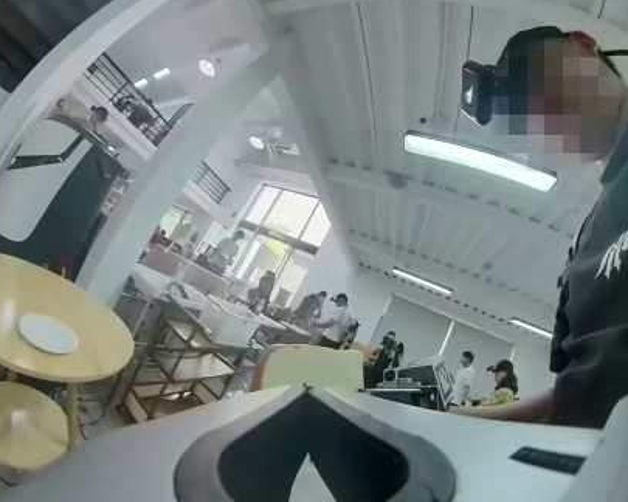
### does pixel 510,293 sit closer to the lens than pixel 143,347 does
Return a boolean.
false

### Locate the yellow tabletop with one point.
107,364

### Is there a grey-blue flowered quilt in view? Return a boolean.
false

